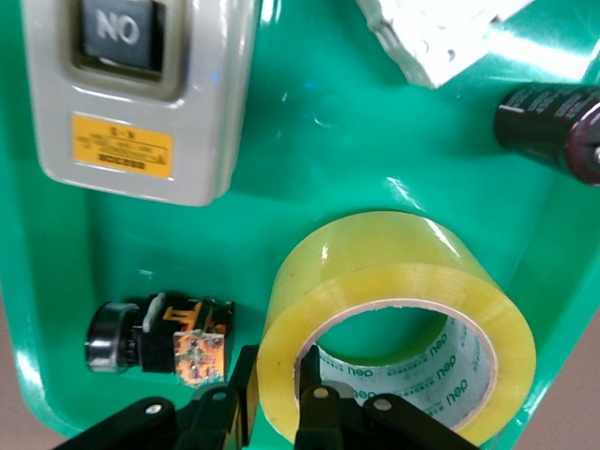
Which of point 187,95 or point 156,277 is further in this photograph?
point 156,277

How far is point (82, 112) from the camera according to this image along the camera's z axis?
0.106m

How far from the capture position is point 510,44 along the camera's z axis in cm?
14.3

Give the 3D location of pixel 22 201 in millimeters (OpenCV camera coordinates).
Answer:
(-112, -11, 144)

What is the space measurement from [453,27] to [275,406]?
0.494ft

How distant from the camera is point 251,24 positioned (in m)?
0.124

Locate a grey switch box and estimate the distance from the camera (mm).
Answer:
[141, 93], 104 mm

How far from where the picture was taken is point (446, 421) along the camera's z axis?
159 mm

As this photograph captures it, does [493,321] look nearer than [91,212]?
Yes

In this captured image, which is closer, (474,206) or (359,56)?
(359,56)

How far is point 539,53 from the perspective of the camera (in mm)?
144

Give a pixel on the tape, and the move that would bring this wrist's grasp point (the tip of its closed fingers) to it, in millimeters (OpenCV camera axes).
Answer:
(394, 281), offset (41, -44, -41)

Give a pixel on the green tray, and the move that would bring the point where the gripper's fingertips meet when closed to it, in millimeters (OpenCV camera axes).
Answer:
(309, 122), offset (13, -108, -8)

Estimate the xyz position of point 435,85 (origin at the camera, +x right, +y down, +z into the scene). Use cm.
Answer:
(4.3, -4.7, 11.8)

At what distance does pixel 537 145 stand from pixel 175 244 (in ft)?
0.528

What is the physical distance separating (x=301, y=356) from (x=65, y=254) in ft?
0.395

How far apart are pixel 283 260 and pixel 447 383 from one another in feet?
0.321

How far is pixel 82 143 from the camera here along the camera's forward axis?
0.111 meters

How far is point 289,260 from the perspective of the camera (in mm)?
171

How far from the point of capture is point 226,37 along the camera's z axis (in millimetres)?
103
